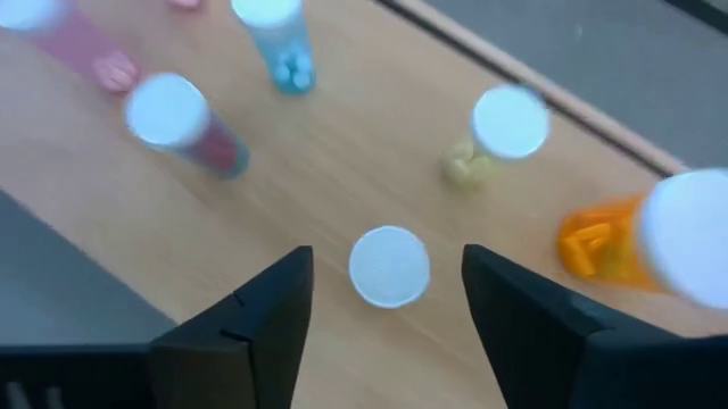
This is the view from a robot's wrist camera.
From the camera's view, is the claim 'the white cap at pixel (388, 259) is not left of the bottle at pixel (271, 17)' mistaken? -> no
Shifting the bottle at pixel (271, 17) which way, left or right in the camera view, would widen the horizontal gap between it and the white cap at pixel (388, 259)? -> left
